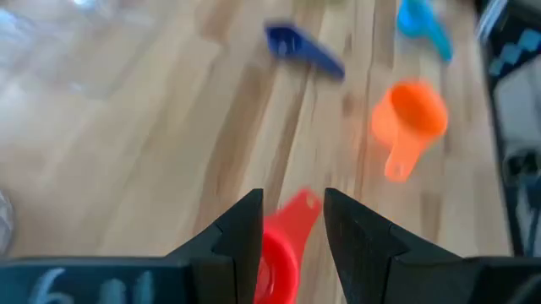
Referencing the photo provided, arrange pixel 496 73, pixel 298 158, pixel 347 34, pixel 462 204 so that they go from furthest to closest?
1. pixel 496 73
2. pixel 347 34
3. pixel 462 204
4. pixel 298 158

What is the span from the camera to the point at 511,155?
400mm

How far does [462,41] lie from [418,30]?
5.04 inches

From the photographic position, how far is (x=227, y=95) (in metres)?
0.348

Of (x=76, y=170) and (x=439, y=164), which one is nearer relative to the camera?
(x=76, y=170)

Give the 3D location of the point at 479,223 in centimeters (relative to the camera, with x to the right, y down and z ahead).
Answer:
(27.7, 9.2, 36.2)

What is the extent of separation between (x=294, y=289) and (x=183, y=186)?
150 mm

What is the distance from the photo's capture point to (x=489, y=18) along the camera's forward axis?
0.563 metres

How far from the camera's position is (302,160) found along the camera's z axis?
336mm

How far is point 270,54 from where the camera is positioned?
39.4cm

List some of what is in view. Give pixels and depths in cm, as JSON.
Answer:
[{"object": "red cup", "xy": [279, 246], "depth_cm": 24.1}]

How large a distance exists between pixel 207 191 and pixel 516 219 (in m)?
0.422

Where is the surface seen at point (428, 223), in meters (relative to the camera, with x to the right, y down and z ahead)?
(0.197, 0.087, 0.343)

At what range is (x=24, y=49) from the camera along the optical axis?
30.7 centimetres

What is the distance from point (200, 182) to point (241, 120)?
0.093 meters

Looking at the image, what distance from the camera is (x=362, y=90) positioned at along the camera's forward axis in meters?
0.409

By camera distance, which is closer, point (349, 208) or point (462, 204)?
point (349, 208)

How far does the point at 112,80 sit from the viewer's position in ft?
1.042
